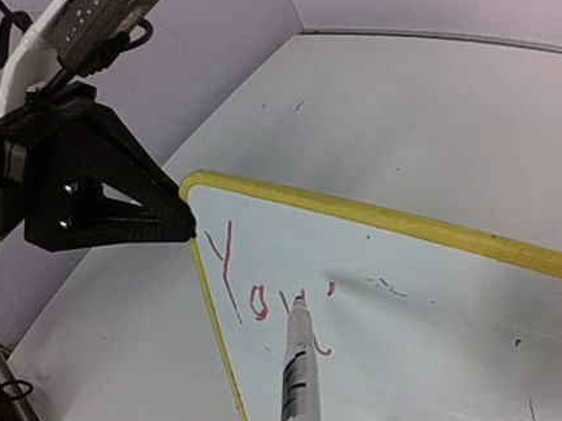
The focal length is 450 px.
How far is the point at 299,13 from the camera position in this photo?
2.559 ft

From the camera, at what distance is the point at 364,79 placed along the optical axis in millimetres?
584

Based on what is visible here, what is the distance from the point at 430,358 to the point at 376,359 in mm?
27

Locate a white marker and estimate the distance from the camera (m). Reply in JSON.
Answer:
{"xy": [299, 404], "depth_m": 0.106}

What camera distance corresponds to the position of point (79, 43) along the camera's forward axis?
16.7cm

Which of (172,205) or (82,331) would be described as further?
(82,331)

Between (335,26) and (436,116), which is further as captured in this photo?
(335,26)

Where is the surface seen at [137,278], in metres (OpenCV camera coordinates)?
(-0.170, 0.078, 0.505)

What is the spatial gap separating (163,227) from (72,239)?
4.9 cm

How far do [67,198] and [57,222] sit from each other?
0.02m

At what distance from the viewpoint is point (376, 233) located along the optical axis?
148 millimetres

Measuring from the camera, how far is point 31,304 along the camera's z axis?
558mm

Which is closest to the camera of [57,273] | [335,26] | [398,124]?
[398,124]

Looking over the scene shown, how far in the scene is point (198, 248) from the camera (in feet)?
0.74

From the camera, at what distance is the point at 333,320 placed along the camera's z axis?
0.18 meters

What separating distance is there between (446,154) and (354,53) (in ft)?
0.92

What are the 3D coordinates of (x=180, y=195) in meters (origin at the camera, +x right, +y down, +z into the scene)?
(-0.050, -0.008, 0.216)

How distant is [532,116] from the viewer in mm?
421
